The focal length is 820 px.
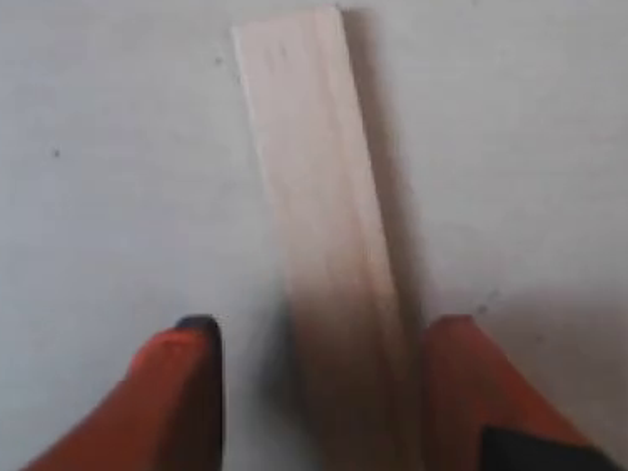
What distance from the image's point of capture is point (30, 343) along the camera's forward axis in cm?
13.7

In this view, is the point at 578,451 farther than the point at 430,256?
No

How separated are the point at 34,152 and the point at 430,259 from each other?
2.66 inches

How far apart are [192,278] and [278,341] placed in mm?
18

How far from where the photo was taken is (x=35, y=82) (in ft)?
0.437

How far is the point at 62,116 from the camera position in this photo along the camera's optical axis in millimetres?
134

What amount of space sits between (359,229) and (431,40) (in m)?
0.034

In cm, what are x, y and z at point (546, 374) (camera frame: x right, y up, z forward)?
(3.9, -2.3, 14.1)

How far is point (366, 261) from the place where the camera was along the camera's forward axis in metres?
0.135

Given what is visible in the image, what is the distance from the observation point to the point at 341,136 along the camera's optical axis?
0.134 m

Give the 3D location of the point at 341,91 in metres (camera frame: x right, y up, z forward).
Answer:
(0.005, 0.024, 0.133)

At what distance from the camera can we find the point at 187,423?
0.096 meters

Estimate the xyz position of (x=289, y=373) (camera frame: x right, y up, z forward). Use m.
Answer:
(-0.004, -0.023, 0.139)

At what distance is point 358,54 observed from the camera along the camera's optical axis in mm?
135

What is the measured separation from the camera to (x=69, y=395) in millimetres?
138

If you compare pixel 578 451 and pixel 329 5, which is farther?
pixel 329 5

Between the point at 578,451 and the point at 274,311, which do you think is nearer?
the point at 578,451

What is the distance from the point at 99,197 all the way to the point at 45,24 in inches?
1.17

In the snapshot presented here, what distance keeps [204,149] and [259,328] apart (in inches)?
1.21

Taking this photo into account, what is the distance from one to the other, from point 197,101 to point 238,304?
0.034 m

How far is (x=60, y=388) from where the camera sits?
13.8 cm
